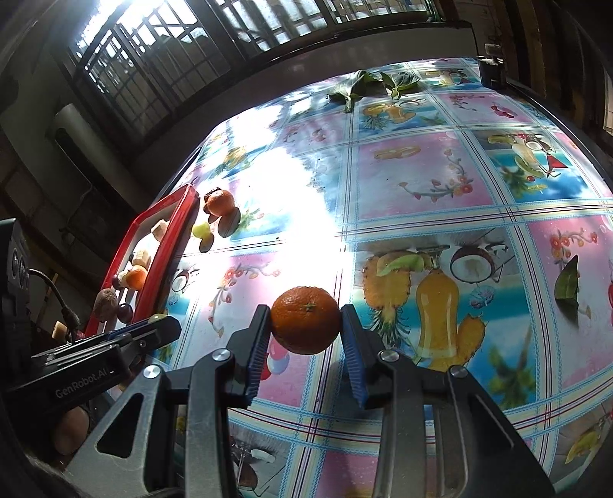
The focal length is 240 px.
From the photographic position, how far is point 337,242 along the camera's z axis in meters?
0.193

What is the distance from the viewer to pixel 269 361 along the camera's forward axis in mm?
153

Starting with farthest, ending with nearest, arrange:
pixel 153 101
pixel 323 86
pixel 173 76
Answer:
pixel 153 101 > pixel 173 76 > pixel 323 86

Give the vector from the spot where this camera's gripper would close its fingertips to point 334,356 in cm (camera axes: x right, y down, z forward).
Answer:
(1.8, 2.9, 0.9)

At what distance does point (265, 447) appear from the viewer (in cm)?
11.1

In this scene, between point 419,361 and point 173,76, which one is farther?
point 173,76

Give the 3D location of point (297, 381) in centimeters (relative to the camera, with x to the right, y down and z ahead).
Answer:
(-0.4, 8.3, 13.6)

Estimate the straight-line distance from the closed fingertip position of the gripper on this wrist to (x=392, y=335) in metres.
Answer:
0.055

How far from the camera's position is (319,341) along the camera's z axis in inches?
4.25

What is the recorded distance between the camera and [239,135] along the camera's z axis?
20.35 inches

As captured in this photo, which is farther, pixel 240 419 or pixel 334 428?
pixel 240 419

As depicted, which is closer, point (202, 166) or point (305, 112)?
point (305, 112)

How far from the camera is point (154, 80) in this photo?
119.7 centimetres

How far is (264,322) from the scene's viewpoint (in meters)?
0.104

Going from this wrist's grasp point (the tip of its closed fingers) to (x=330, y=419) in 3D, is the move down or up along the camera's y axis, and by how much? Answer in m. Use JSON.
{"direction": "down", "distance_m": 0.061}

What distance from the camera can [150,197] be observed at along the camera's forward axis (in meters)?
1.757

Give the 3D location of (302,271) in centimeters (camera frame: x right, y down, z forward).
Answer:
(-0.1, 1.5, 19.0)

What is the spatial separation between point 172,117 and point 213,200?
1732 mm

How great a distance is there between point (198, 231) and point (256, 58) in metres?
1.399

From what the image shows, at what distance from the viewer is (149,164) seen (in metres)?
1.612

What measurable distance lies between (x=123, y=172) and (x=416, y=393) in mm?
2250

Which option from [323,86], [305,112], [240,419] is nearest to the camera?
[240,419]

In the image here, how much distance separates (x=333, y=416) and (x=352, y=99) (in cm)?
47.8

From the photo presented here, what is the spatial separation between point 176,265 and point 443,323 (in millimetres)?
306

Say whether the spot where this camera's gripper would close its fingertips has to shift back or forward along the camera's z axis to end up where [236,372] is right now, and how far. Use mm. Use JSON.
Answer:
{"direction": "back", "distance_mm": 56}

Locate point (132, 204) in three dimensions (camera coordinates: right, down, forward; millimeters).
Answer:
(-1432, -401, 1561)

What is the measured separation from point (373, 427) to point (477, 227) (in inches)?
6.09
